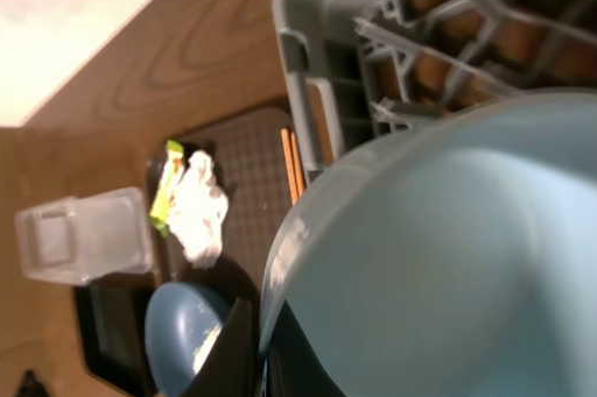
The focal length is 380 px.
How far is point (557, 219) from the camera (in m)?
0.13
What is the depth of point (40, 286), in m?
1.07
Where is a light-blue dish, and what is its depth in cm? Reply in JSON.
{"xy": [188, 310], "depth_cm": 53.0}
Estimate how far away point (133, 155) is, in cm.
61.2
